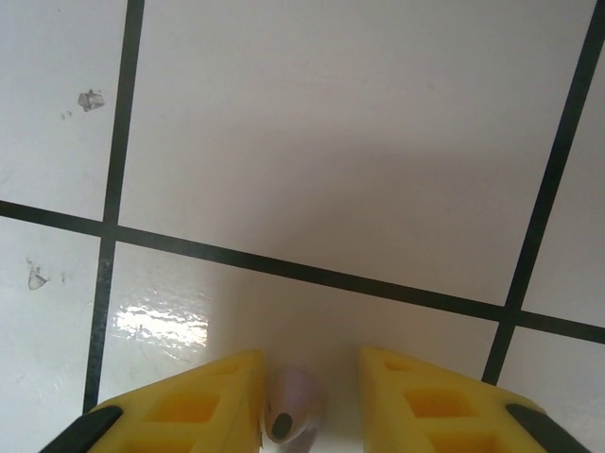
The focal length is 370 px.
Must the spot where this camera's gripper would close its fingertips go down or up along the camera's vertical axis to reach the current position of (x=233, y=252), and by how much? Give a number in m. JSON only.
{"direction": "up", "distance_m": 0.029}

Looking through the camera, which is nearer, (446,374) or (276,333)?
(446,374)

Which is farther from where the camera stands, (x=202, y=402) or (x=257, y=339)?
(x=257, y=339)

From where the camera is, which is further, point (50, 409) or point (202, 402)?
point (50, 409)

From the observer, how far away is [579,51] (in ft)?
0.258

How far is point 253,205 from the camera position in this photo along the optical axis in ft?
0.292

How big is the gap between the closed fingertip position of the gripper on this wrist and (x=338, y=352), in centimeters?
0.8

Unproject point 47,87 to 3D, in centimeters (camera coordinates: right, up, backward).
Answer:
(-6.1, 3.4, -8.8)

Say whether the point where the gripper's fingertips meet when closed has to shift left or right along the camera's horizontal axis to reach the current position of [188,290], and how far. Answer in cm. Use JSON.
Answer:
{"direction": "left", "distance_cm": 3.1}

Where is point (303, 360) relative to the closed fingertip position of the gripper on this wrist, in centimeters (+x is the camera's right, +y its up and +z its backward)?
(-0.2, 0.2, -0.1)

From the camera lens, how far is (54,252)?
0.310ft

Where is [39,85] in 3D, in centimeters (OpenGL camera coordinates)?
(-6.3, 3.5, -8.8)

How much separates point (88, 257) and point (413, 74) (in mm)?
90

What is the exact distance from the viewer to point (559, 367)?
3.53 inches

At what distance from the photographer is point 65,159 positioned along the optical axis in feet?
0.297

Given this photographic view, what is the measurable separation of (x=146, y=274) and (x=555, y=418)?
108 millimetres

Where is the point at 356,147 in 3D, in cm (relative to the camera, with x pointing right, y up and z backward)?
(1.2, 1.9, -8.5)

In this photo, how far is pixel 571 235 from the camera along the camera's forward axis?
0.085 meters

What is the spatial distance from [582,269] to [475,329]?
28 millimetres

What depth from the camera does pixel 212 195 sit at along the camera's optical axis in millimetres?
89

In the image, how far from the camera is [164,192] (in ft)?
0.295

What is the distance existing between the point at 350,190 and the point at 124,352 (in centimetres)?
7.2

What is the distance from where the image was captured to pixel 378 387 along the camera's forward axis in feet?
0.231

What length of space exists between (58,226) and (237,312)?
50 mm
